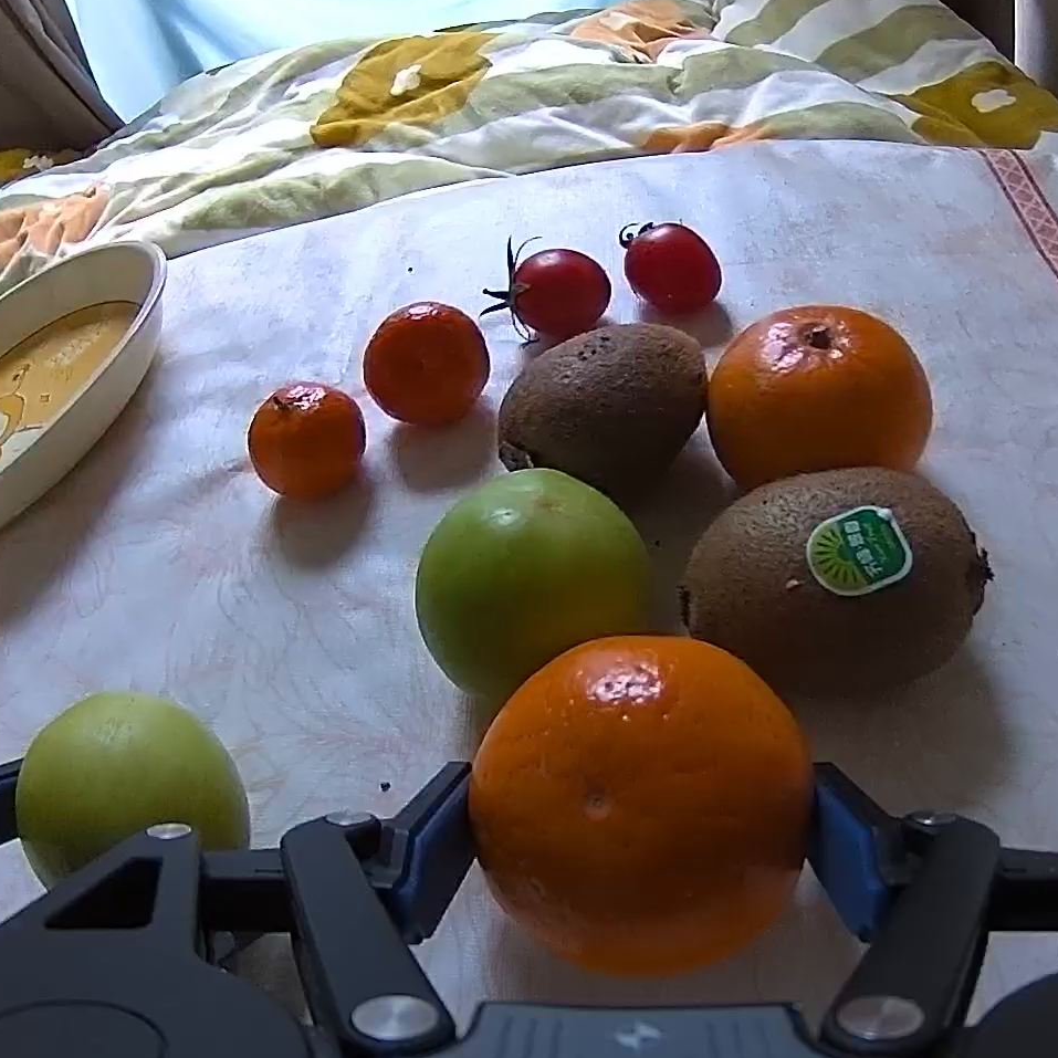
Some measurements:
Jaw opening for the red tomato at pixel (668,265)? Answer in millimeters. 32 mm.
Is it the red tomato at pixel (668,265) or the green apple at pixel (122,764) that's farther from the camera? The red tomato.
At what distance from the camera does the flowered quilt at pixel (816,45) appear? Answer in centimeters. 87.0 cm.
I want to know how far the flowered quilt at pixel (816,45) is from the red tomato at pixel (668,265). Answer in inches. 34.0 in.
